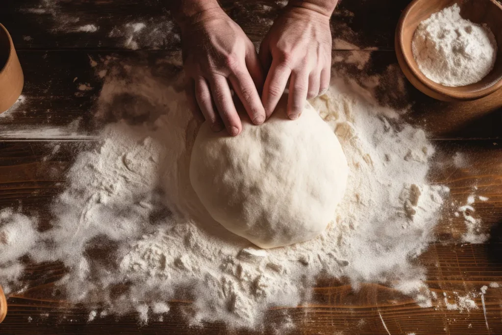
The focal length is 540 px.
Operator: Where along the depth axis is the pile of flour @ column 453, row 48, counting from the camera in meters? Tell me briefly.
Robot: The pile of flour @ column 453, row 48 sits 0.804 meters from the camera.
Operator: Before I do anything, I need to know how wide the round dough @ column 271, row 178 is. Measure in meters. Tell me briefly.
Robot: The width across the round dough @ column 271, row 178 works out to 0.209 meters.
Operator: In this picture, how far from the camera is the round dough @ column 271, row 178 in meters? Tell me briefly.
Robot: The distance between the lens and the round dough @ column 271, row 178 is 0.714 meters.
